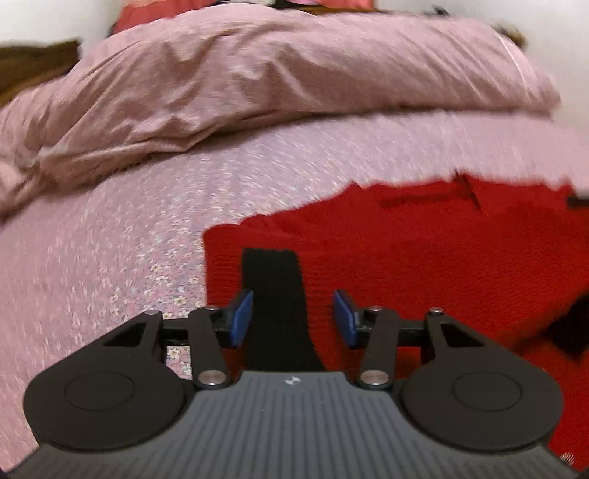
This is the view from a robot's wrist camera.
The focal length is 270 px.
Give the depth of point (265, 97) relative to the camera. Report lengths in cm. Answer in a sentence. The depth of point (265, 97) is 39.5 cm.
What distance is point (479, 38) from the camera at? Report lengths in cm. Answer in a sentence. Point (479, 38) appears at a camera distance of 46.6 cm.
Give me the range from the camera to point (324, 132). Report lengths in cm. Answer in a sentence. The distance between the lens and point (324, 132) is 40.7 cm.
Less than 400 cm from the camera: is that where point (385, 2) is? yes
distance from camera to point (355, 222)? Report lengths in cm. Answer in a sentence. Relative to the camera, point (355, 222) sits at a depth of 24.2 cm.
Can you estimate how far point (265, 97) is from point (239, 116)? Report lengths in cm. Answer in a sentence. The actual distance between point (239, 116) and point (265, 97) is close to 5.1 cm.
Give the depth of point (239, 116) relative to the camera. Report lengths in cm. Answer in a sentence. The camera sees point (239, 116) at a depth of 39.7 cm.
